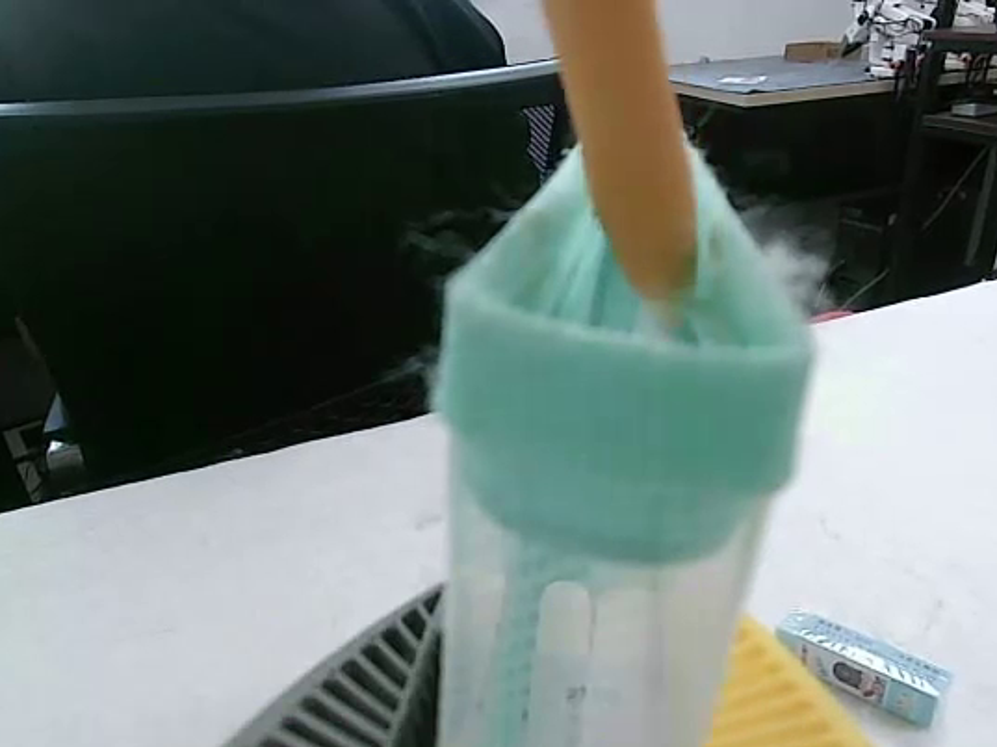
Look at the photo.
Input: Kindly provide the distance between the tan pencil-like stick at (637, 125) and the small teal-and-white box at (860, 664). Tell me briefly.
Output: Somewhere around 268mm.
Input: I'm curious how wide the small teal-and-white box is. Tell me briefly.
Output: I'd put it at 22mm.
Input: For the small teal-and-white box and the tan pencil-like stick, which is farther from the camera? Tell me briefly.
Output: The small teal-and-white box is the more distant one.
